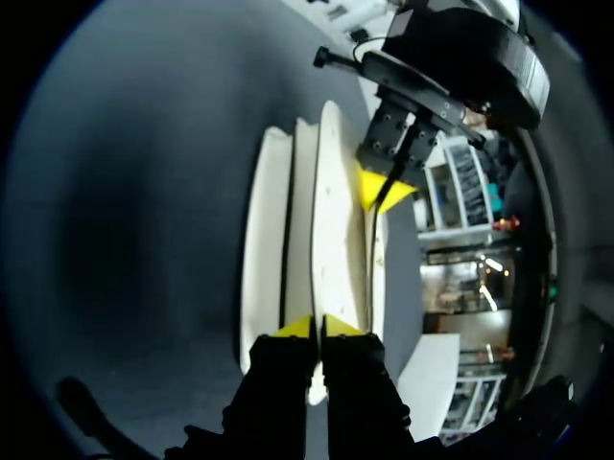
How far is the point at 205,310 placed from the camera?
0.339 feet

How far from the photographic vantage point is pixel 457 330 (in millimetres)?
3030

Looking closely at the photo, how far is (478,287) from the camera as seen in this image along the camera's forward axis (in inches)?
111.88

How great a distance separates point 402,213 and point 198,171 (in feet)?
1.535

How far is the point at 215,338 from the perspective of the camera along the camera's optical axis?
104 millimetres

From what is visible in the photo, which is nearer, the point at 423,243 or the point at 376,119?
the point at 376,119

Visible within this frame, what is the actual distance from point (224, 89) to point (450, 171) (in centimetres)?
297.6

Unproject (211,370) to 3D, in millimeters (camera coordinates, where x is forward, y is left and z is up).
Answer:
(95, 66, -83)

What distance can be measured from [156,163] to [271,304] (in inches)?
4.59

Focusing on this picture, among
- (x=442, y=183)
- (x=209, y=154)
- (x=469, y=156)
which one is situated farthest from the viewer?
(x=442, y=183)

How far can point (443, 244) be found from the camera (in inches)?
95.72

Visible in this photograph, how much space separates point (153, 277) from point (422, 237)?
2.475 metres

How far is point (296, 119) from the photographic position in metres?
0.193

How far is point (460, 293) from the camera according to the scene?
3088 mm

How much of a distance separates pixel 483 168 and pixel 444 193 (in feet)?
2.217

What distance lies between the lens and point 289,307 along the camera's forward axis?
0.131 m

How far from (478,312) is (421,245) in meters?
2.169

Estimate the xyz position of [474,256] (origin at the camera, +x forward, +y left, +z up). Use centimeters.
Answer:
(246.8, -245.3, -28.6)

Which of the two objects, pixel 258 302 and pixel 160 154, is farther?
pixel 258 302

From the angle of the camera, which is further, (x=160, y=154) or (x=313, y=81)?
(x=313, y=81)

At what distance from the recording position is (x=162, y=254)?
0.088 m

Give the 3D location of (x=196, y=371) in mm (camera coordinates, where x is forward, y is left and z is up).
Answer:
(87, 73, -81)

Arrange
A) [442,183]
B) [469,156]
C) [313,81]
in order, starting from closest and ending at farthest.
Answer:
[313,81] → [469,156] → [442,183]
